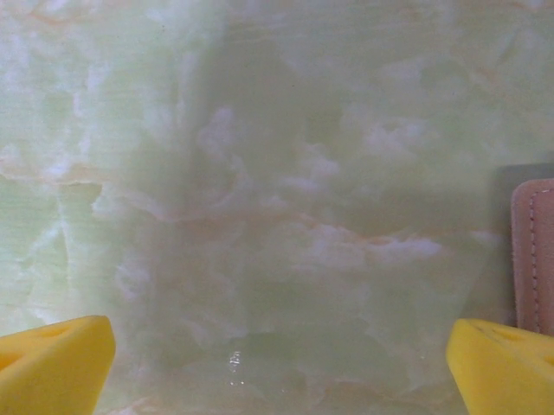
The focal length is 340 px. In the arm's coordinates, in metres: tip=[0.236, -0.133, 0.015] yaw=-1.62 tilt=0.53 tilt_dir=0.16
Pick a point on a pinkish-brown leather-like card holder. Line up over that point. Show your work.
Pinkish-brown leather-like card holder: at (533, 196)
Going straight down, the gripper lands at: (282, 308)
Offset right in the picture ~ 0.066 m
Offset up in the picture ~ 0.033 m
Picture right, in the arm's axes = (cos(yaw), sin(yaw)) = (cos(-1.62), sin(-1.62)) = (-0.049, -0.999)
Picture up, in the arm's axes = (-sin(yaw), cos(yaw)) = (0.999, -0.049)
Move = offset right * picture right + offset up * picture up = 0.066 * (-0.049, -0.999) + 0.033 * (0.999, -0.049) = (0.030, -0.068) m
Goal = tip + move = (0.236, -0.133) + (0.030, -0.068) = (0.266, -0.201) m
Distance to move = sqrt(0.030**2 + (-0.068)**2) = 0.074 m
Lined up already (within 0.02 m)? 0.074 >= 0.02, so no
